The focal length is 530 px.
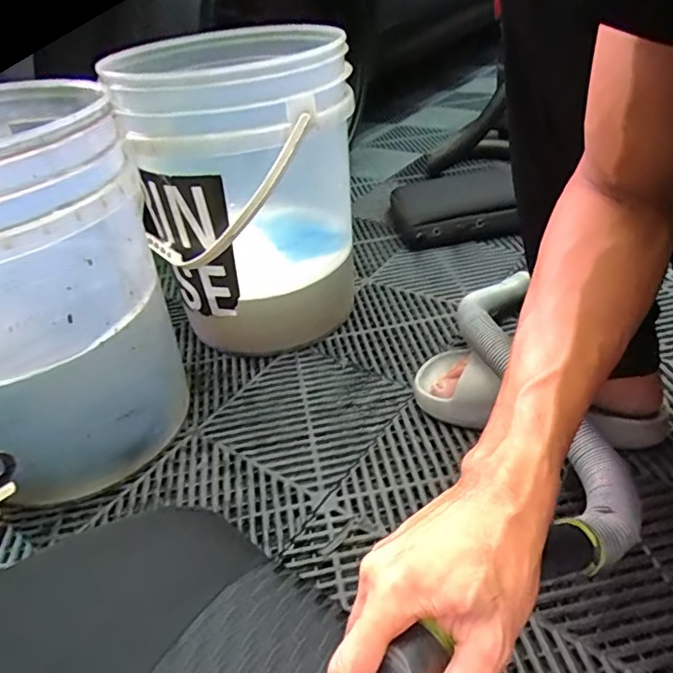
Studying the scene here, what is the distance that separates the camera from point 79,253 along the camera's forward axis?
454mm

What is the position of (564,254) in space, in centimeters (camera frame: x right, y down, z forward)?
(15.5, -5.6, 36.4)

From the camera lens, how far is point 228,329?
74.0cm

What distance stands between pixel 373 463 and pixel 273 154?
14.46 inches

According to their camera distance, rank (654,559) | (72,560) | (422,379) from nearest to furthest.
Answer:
(72,560) → (654,559) → (422,379)

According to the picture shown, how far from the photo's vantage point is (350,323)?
81.7 cm

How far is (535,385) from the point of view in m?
0.327

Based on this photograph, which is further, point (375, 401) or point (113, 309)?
point (375, 401)

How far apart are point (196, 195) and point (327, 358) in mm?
281

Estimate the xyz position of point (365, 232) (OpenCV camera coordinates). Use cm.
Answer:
(5.9, -20.8, 106.8)

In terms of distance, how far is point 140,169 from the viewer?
0.601 m

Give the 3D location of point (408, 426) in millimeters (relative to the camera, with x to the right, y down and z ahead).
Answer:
(87, 108, 641)

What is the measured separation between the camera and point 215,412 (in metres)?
0.688

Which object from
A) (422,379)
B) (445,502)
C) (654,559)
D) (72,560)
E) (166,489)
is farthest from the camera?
(422,379)

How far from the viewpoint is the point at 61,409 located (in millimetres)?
507

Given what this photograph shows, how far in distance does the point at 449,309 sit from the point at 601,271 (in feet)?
1.563

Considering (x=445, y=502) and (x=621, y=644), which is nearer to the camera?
(x=445, y=502)

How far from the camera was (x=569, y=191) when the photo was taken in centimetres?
39.4

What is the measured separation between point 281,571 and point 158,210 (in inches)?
18.87

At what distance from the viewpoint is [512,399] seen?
0.334 metres

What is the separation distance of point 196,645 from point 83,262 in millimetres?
317

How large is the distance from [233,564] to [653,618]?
1.146 feet
